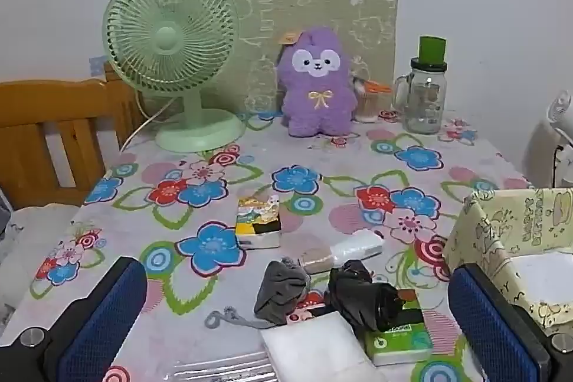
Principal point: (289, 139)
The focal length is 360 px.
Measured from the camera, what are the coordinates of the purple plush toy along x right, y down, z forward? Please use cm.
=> [4.3, -9.7, 65.0]
